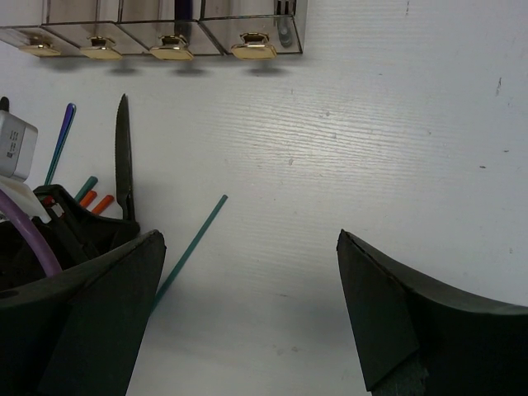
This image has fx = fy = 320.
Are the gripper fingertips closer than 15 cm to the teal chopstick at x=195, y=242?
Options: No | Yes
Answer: No
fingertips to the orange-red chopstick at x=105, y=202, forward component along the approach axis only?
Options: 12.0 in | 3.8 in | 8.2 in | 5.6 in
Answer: 5.6 in
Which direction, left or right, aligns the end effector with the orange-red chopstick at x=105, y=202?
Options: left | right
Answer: left
